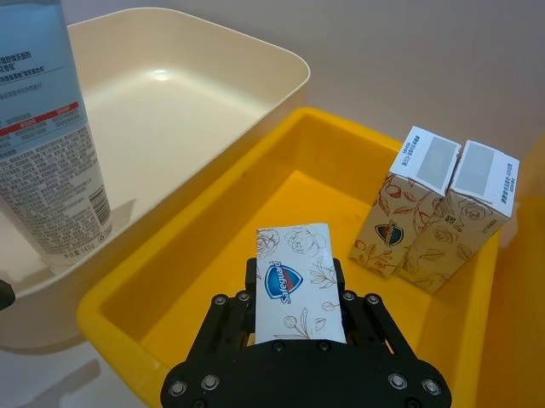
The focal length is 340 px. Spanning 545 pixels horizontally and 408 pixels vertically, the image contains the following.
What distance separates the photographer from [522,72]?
0.28 m

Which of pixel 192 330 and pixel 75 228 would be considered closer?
pixel 75 228

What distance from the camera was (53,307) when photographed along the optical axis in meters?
0.17

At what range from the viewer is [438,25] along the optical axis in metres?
0.29

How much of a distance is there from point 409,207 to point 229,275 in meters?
0.14

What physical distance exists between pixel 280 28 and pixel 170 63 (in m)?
0.16

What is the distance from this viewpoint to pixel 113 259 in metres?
0.18

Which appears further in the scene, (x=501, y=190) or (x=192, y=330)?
(x=192, y=330)

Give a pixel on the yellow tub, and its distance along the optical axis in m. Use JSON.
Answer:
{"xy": [281, 191], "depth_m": 0.322}

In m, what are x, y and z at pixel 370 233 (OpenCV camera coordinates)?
(0.070, 0.021, 0.242)

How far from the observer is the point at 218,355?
0.12 meters

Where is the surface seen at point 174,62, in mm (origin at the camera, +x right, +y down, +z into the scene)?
(-132, -187, 438)

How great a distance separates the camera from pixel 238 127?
1.263ft

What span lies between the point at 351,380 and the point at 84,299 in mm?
129

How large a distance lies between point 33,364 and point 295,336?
0.579 feet

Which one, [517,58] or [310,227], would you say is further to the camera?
[517,58]

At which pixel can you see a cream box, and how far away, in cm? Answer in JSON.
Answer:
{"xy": [295, 300], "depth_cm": 14.2}

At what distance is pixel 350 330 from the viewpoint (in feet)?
0.46

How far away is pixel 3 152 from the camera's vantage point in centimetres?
15.8
